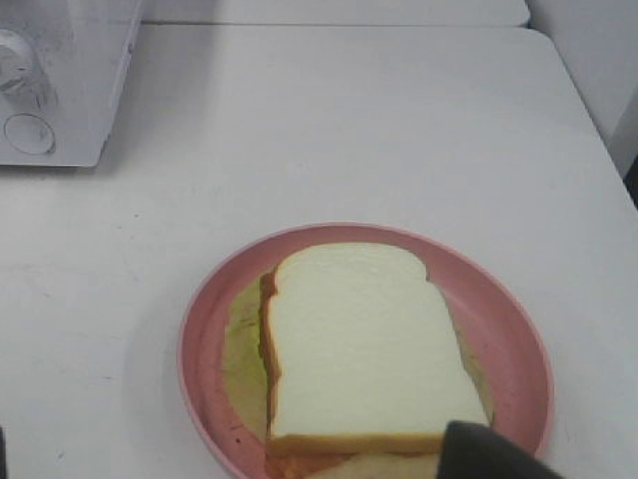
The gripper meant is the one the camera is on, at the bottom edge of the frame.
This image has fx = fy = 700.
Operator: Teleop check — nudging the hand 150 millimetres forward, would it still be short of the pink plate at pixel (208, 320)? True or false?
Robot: True.
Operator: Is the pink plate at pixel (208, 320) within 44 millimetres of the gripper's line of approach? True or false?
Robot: False.
